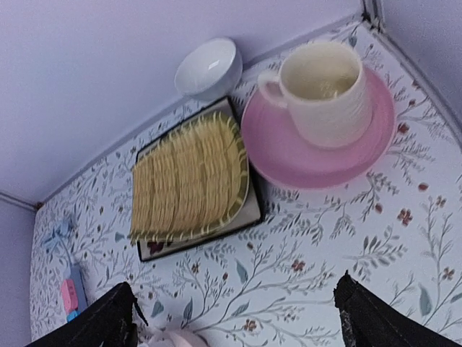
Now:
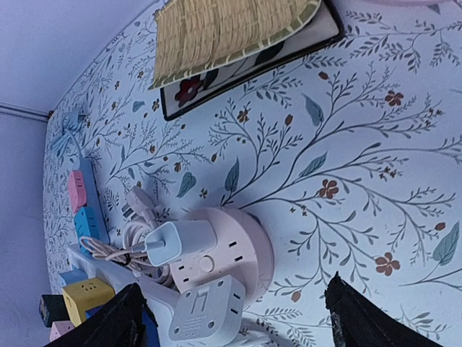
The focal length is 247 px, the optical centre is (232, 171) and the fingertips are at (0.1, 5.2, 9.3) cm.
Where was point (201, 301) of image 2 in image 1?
out of view
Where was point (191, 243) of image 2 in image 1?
out of view
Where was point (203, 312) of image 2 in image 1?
out of view
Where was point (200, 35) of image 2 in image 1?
[165, 197]
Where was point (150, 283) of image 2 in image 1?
out of view
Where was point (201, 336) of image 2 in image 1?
out of view
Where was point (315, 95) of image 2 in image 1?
[243, 261]
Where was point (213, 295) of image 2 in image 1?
out of view
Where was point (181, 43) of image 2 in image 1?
[151, 202]
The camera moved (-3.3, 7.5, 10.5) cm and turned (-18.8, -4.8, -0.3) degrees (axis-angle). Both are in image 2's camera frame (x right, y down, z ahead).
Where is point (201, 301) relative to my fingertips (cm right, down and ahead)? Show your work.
Same point in image 1: out of view, so can't triangulate
Estimated depth ~ 17.2 cm
Right of the camera ~ -2.3 cm
Down from the camera ~ 10.0 cm
Offset = (right, down, depth) - fingertips = (-2.3, 10.0, 17.2) - (0.1, 5.2, 9.3) = (-2.4, 4.8, 7.9) cm
If I closed now, would that point be between the fingertips? no
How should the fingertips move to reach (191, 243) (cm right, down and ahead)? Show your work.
Same point in image 1: out of view, so can't triangulate
Estimated depth ~ 17.5 cm
Right of the camera ~ -3.0 cm
Down from the camera ~ 5.3 cm
Offset = (right, down, depth) - fingertips = (-3.0, 5.3, 17.5) - (0.1, 5.2, 9.3) = (-3.1, 0.1, 8.2) cm
If I closed now, would that point be between the fingertips? no
